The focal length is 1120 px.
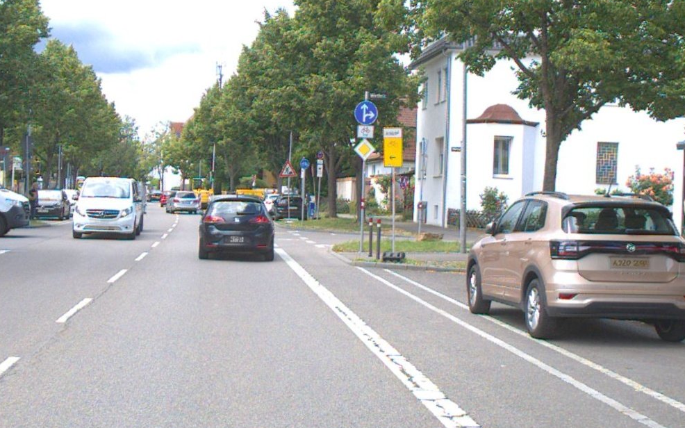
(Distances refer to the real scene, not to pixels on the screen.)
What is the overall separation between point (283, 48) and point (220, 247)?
26421 mm

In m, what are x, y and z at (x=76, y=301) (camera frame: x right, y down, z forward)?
(-3.66, 1.15, 15.24)

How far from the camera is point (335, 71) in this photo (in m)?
48.7

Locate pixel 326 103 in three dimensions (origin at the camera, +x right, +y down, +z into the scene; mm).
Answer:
(-673, -4405, 47064)

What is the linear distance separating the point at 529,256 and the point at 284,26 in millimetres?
38036

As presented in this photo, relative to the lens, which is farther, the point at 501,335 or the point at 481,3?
the point at 481,3

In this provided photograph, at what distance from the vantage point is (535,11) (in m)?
22.3

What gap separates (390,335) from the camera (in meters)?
12.4

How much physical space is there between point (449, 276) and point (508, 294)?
25.7ft

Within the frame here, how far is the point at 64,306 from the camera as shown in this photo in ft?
47.6

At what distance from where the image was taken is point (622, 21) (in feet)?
74.4

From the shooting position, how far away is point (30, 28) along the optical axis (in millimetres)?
40919

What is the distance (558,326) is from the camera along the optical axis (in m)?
12.5

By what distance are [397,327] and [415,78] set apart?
34.9 m

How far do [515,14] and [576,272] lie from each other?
1365cm

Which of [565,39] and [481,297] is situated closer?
[481,297]

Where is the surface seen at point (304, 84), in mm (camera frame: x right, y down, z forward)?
(-1576, -5120, 46547)

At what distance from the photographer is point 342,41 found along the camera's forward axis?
47372 millimetres

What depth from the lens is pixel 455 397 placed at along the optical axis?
860cm

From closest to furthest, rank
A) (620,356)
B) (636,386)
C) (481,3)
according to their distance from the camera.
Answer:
(636,386) → (620,356) → (481,3)

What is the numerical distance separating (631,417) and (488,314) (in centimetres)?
690

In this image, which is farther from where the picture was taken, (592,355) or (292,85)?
(292,85)

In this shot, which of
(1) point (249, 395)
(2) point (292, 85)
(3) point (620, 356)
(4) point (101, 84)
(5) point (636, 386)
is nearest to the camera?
(1) point (249, 395)
